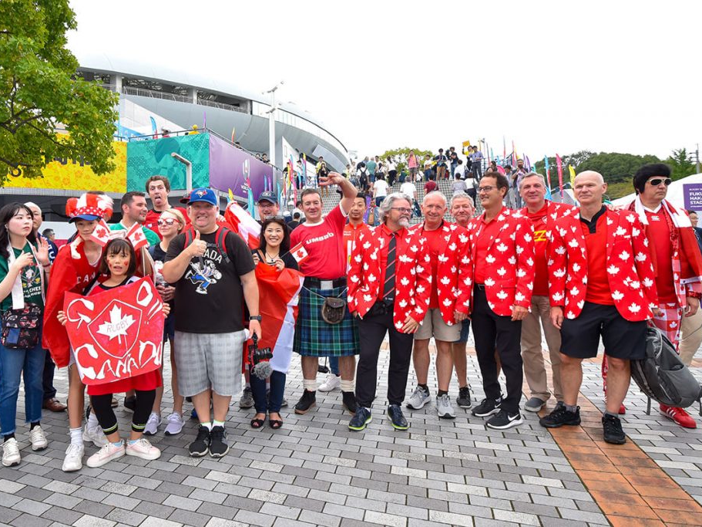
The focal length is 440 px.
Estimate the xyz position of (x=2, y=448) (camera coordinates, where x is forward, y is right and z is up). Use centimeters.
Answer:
(324, -259, -138)

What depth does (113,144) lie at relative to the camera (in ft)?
58.8

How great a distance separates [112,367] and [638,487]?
137 inches

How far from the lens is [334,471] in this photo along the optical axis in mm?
2914

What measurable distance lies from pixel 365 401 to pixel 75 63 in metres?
10.3

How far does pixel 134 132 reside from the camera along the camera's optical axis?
19722 mm

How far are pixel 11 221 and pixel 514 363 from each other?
13.2 feet

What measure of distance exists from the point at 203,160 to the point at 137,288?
1651cm

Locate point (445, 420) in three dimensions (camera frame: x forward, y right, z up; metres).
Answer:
(3.87, 0.83, -1.38)

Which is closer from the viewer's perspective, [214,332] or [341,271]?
[214,332]

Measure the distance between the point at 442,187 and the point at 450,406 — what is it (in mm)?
16752

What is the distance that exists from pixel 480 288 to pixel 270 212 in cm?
238

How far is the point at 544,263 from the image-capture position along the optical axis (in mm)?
3847

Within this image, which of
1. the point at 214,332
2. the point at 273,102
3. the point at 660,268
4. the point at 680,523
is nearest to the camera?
the point at 680,523

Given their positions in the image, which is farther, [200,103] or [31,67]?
[200,103]

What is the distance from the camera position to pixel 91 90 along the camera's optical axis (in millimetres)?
8524

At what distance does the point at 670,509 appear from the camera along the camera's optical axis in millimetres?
2481

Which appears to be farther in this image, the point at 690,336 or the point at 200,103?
the point at 200,103

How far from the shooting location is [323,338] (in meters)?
3.98

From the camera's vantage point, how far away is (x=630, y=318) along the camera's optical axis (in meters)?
3.30

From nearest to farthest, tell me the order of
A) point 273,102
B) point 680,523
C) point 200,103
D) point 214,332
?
point 680,523 → point 214,332 → point 273,102 → point 200,103

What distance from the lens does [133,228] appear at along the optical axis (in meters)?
3.63

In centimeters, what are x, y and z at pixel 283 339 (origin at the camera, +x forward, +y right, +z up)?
(378, -58, -65)
